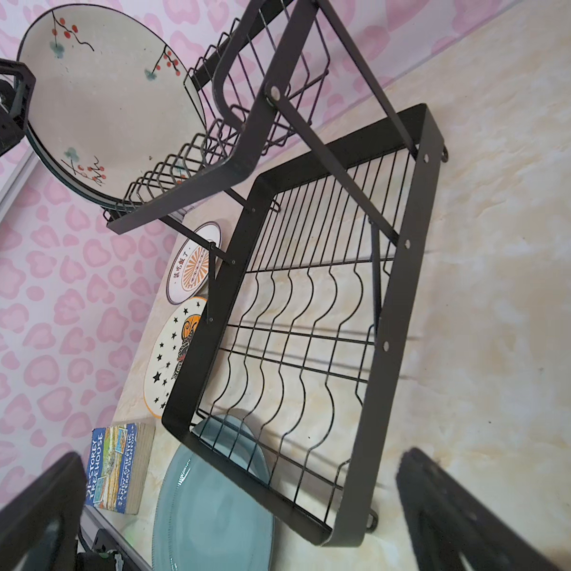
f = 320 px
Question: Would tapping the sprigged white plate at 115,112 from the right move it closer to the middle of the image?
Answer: no

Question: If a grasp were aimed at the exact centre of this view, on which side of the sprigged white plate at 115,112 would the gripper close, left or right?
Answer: right

